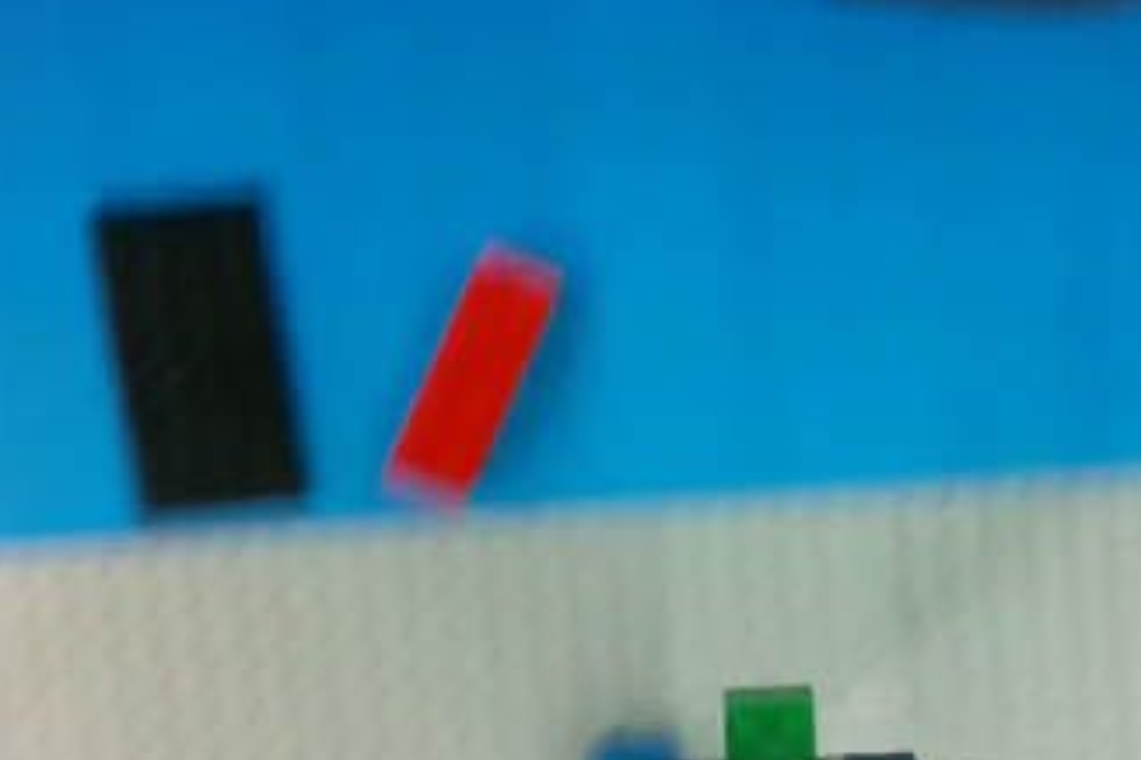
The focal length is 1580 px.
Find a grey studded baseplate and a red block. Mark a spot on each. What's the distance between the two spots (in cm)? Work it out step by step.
Grey studded baseplate: pixel (8, 747), depth: about 31.1 cm
Red block: pixel (498, 323), depth: about 29.7 cm
Offset across the image: about 12.8 cm
Depth offset = 31.1 - 29.7 = 1.4 cm
Total distance = sqrt(offset across the image^2 + depth offset^2) = sqrt(12.8^2 + 1.4^2) = 12.9 cm
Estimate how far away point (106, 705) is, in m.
0.310
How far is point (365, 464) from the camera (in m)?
0.307
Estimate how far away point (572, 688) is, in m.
0.311
